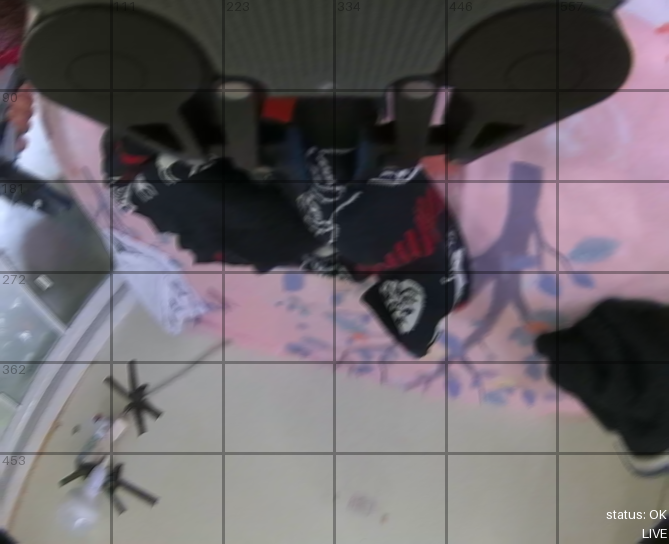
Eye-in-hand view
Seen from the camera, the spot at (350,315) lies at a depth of 15 in.
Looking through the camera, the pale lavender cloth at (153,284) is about 21 in away.
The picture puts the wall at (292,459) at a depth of 15 in.
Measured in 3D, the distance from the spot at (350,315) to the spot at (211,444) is 12 in.
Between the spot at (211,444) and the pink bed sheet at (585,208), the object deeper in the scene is the spot at (211,444).
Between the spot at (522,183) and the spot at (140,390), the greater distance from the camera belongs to the spot at (140,390).
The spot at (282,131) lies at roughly 4 in from the camera.
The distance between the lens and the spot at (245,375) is 19 in.
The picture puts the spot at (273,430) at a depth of 16 in.
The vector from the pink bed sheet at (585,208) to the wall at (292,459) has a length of 18 in.
